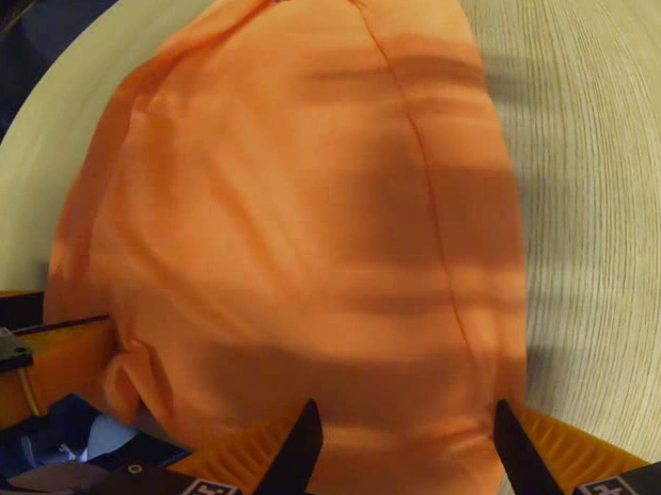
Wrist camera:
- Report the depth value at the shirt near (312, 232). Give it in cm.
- The camera is 15.6 cm from the shirt near (312, 232).
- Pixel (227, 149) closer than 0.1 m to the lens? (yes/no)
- no
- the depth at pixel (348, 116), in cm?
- Its depth is about 16.1 cm.
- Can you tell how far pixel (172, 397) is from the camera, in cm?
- 16.8 cm, roughly.
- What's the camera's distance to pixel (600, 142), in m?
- Around 0.131 m.
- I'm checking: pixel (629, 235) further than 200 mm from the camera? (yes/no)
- no
